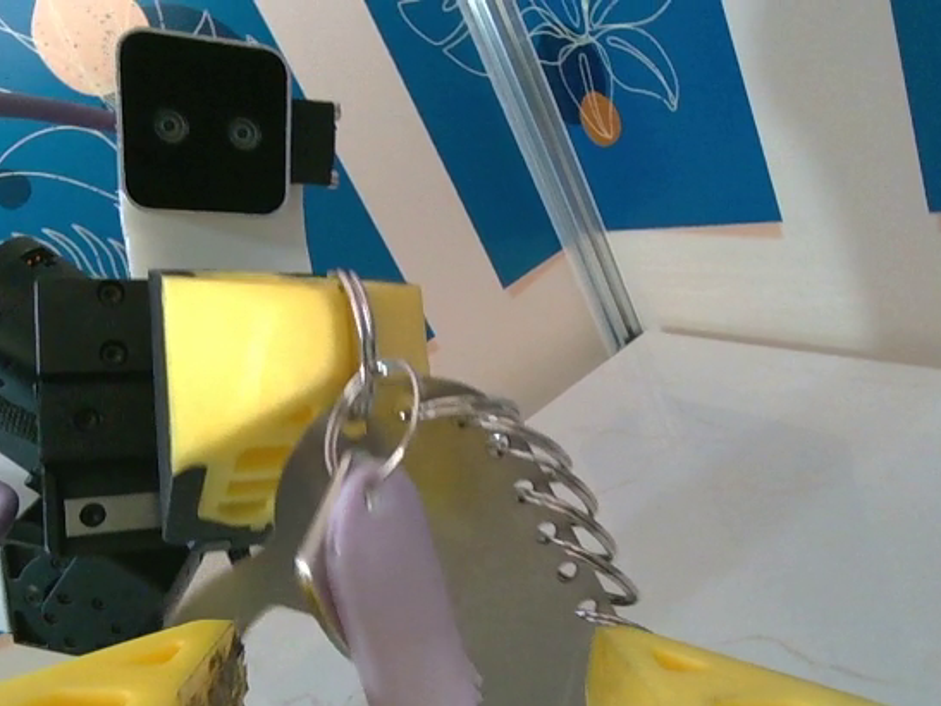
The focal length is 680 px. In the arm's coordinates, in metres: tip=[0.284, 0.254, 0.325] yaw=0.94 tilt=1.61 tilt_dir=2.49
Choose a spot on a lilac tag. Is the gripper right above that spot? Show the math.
Lilac tag: at (384, 572)
Going straight down, the gripper lands at: (415, 655)
Offset right in the image ≈ 0.001 m
Offset up in the image ≈ 0.004 m
Image right, in the arm's axes = (cos(yaw), sin(yaw)) = (cos(0.94), sin(0.94)) = (0.590, 0.808)
Image up, in the arm's axes = (-sin(yaw), cos(yaw)) = (-0.808, 0.590)
Move = offset right × image right + offset up × image up = 0.001 × (0.590, 0.808) + 0.004 × (-0.808, 0.590) = (-0.003, 0.003) m
Goal = tip + move = (0.284, 0.254) + (-0.003, 0.003) = (0.281, 0.257) m
Length of the move = √((-0.003)² + 0.003²) = 0.004 m
Lined up (within 0.02 m)? 0.004 < 0.02, so yes
